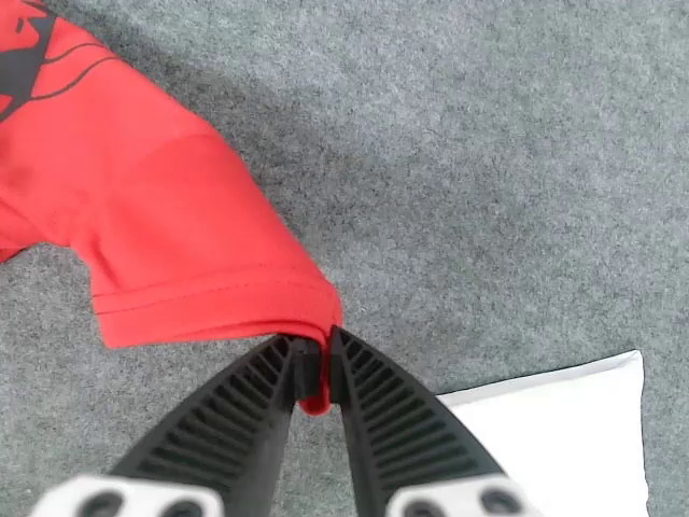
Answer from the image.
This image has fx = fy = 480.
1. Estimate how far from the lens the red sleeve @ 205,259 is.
It's about 15.5 centimetres away.
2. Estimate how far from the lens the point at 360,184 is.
It's about 30.6 centimetres away.
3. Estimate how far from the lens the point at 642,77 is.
It's about 36.1 centimetres away.
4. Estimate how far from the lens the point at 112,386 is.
It's about 27.0 centimetres away.
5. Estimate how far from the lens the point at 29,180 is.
It's about 18.6 centimetres away.
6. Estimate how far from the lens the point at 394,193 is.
It's about 31.2 centimetres away.
